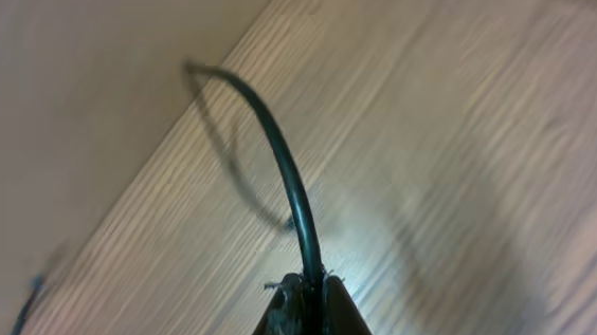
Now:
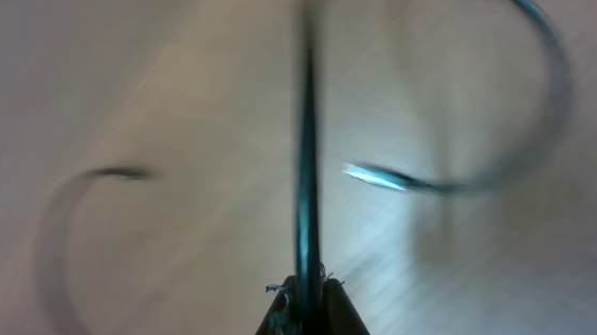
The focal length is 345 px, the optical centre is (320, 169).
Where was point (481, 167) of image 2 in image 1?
[424, 206]
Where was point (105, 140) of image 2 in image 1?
[107, 249]
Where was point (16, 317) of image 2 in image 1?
out of view
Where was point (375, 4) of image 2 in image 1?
[326, 111]
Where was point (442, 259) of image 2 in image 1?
[416, 279]
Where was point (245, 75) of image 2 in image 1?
[235, 173]
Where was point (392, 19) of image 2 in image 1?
[340, 119]
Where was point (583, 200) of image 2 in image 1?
[493, 213]
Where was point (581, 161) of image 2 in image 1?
[484, 188]
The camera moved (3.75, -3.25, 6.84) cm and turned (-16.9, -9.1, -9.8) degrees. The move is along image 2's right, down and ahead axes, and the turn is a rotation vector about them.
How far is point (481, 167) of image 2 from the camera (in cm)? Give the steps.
Same point in image 1: (424, 206)
Lens distortion: small
With the camera's turn undone = (424, 206) rotated by (16.9, 9.1, 9.8) degrees = (488, 126)
Shift in y = 126 - 167 = -41 px
Pixels from centre = 126 - 169 = -43 px
Depth = (focal length × move down - pixels from centre × move ahead) / shift = (345 × (-3.25) - (-43) × 6.84) / (-41) = (-1121.25 - (-294.12)) / (-41) = -827.13 / (-41) = 20.2 cm
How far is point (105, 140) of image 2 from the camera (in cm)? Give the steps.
Same point in image 1: (107, 249)
Lens distortion: small
With the camera's turn undone = (107, 249) rotated by (16.9, 9.1, 9.8) degrees = (177, 114)
Shift in x = 177 - 105 = 72 px
Pixels from centre = 177 - 320 = -143 px
Depth = (focal length × move right - pixels from centre × move ahead) / shift = (345 × 3.75 - (-143) × 6.84) / 72 = (1293.75 - (-978.12)) / 72 = 2271.87 / 72 = 31.6 cm
